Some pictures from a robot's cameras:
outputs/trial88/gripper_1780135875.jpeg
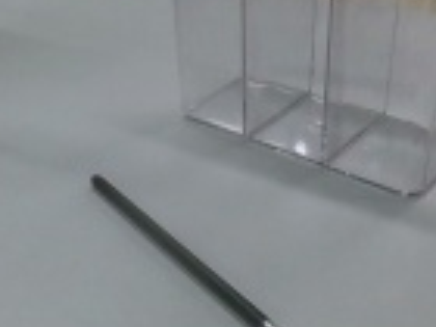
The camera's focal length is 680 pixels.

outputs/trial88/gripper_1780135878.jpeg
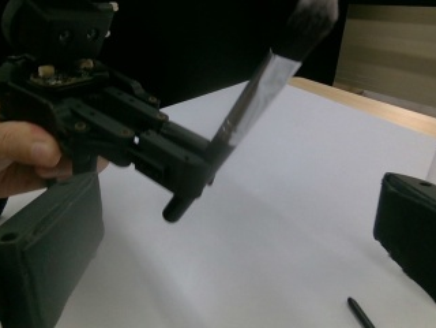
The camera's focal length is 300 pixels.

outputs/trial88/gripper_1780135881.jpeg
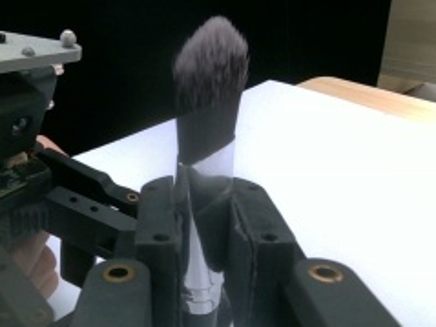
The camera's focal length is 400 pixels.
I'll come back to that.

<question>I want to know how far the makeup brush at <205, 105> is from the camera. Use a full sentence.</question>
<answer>From where the picture was taken, the makeup brush at <205, 105> is about 0.079 m away.</answer>
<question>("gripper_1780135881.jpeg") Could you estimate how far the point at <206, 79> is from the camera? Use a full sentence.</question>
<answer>Measured from the camera, the point at <206, 79> is 0.077 m away.</answer>
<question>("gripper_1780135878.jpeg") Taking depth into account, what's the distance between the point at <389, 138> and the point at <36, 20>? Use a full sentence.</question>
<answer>Between the point at <389, 138> and the point at <36, 20>, the distance is 0.397 m.</answer>
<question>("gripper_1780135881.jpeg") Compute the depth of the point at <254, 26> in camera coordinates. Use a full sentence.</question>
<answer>From the lens, the point at <254, 26> is about 1.005 m away.</answer>
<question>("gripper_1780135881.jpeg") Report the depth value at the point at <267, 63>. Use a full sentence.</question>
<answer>The camera sees the point at <267, 63> at a depth of 1.066 m.</answer>
